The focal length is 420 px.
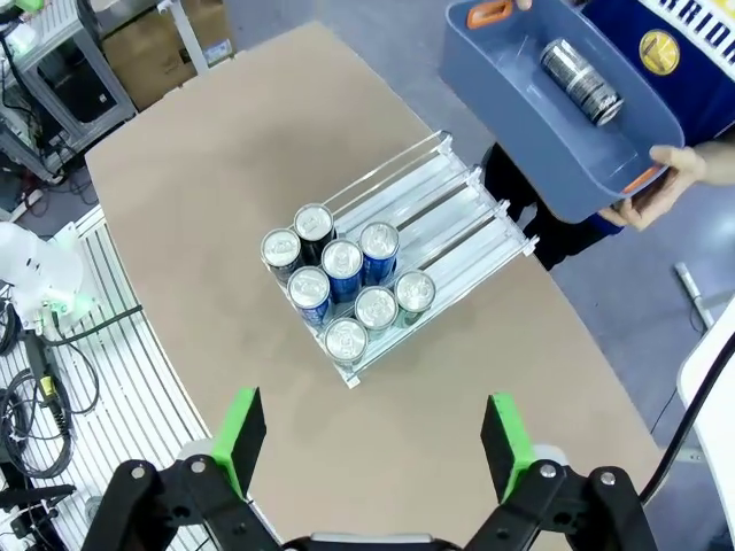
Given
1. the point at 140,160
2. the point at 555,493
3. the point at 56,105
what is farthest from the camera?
the point at 56,105

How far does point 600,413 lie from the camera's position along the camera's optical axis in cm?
59.9

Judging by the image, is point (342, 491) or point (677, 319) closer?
point (342, 491)

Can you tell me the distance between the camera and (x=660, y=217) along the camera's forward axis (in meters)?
1.703

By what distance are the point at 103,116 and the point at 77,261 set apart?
4.004 ft

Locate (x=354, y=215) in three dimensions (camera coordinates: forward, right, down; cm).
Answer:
(66.8, -2.1, -12.0)

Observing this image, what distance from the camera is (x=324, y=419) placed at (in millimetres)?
593

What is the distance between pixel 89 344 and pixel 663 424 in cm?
212.4

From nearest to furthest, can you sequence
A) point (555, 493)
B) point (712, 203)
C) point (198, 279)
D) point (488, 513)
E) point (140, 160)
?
point (555, 493) < point (488, 513) < point (198, 279) < point (140, 160) < point (712, 203)

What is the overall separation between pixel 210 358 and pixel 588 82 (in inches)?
25.91

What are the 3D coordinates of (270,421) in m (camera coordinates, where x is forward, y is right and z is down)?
(0.590, -0.146, 0.200)

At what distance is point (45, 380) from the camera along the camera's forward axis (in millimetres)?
664

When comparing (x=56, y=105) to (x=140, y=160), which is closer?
(x=140, y=160)

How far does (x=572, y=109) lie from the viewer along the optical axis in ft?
1.482

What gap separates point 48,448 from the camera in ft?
2.189

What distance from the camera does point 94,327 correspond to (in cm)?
69.7

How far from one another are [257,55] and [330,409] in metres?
0.716

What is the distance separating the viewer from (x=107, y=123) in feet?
5.065

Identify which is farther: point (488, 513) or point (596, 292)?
point (596, 292)

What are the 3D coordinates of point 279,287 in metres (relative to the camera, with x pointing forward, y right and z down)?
(0.641, -0.138, -0.002)

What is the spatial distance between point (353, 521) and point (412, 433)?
6.50 inches

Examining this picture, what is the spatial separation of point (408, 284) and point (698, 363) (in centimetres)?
64.8

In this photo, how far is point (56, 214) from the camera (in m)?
1.569
